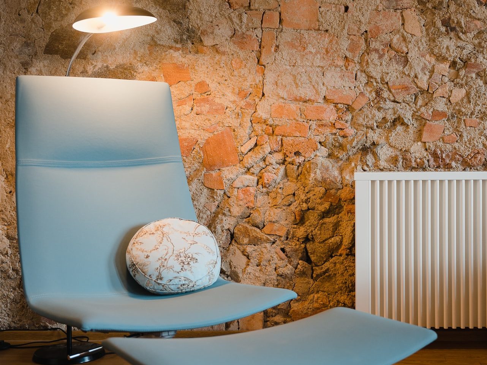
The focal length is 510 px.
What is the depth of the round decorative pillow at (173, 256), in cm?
136.9
